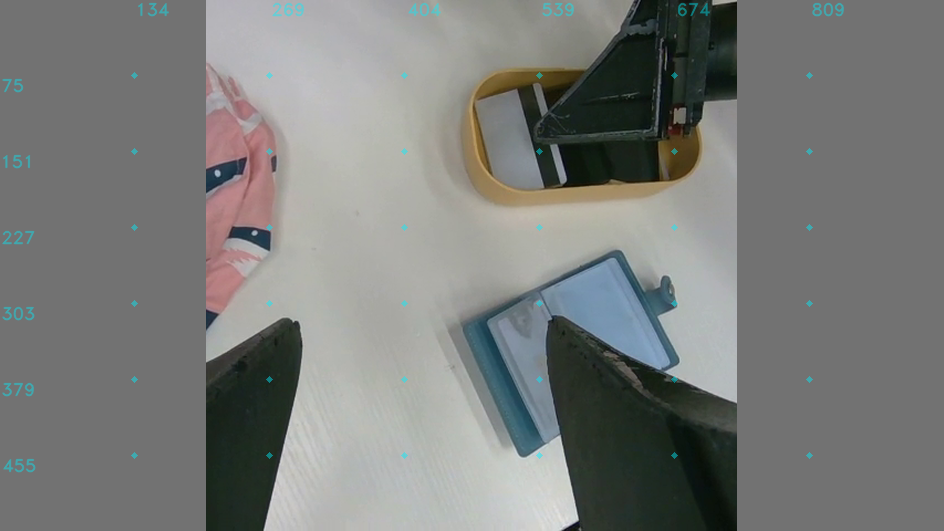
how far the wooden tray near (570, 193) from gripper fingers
260 mm.
